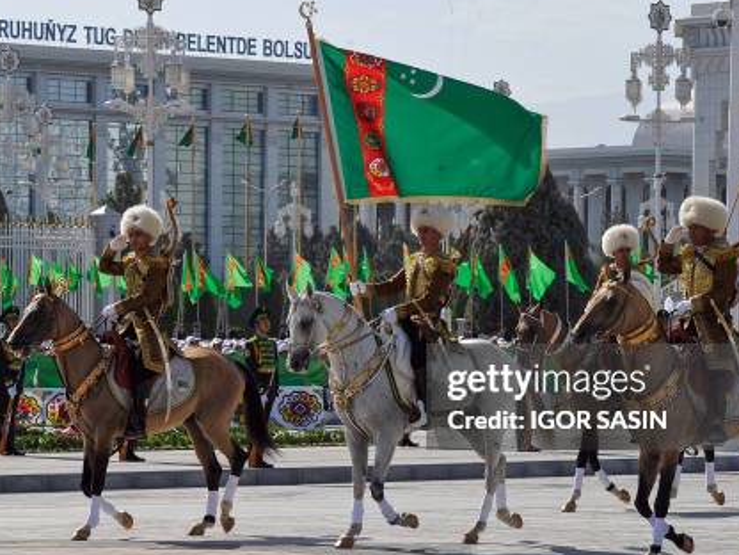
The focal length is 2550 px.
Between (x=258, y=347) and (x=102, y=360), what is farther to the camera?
(x=258, y=347)

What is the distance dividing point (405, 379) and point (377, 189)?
190cm

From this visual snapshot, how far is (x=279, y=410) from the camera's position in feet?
125

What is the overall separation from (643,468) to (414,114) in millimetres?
4064

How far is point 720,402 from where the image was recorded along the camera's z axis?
17897 mm

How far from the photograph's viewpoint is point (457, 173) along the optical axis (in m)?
20.3

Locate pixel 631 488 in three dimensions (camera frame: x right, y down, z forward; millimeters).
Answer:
(2738, 2200, 26662)

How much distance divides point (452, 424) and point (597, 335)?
2.43 m

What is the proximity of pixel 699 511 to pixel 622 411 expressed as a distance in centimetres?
473

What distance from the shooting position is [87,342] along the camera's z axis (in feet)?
65.6

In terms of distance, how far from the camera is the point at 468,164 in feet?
66.6

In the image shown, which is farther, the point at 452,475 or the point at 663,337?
the point at 452,475

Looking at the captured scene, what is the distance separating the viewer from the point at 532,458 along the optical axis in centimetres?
3115

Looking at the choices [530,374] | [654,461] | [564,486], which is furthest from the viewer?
[564,486]

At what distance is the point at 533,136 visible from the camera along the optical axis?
20123 mm

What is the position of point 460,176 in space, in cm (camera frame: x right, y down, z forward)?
(73, -80, 2033)

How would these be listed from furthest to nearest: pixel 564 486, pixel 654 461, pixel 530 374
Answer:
1. pixel 564 486
2. pixel 530 374
3. pixel 654 461

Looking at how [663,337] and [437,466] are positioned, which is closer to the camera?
[663,337]

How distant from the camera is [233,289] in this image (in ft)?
200

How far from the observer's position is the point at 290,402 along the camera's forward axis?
38.1 m

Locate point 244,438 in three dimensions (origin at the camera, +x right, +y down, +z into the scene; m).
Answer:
(-1.60, 2.06, 32.56)

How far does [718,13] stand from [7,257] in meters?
25.6

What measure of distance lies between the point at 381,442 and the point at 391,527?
6.18 ft
